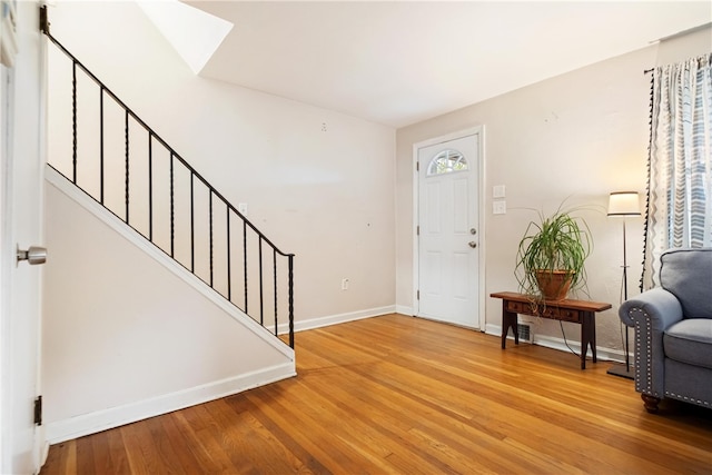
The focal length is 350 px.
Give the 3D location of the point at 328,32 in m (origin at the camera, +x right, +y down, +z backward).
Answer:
(-0.19, -1.46, -2.46)

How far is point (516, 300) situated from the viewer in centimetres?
298

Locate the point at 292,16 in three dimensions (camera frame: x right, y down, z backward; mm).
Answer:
(-422, -1462, -2283)

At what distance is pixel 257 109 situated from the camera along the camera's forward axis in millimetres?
3453

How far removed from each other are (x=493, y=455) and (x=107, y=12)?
388 centimetres

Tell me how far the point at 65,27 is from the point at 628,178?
173 inches

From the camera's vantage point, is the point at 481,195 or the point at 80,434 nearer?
the point at 80,434

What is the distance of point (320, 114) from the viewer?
392cm

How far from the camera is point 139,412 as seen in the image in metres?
1.89

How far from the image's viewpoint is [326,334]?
356cm

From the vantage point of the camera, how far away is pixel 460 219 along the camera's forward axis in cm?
384

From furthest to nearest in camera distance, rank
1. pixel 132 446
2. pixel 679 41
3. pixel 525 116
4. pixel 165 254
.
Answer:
pixel 525 116 → pixel 679 41 → pixel 165 254 → pixel 132 446

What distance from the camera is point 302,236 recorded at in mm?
3770

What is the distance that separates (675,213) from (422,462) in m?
2.43

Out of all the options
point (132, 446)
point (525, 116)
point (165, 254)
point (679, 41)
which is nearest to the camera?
point (132, 446)

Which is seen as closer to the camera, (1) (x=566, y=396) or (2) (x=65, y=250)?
(2) (x=65, y=250)

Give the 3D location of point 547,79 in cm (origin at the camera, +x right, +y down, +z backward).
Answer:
(175, -144, -316)

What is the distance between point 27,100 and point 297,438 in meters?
1.81

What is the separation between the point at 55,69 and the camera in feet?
8.07

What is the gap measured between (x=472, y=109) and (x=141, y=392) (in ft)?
12.4

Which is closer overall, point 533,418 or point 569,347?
point 533,418

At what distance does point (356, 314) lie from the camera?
4.19 meters

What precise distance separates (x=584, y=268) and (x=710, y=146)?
3.81 feet
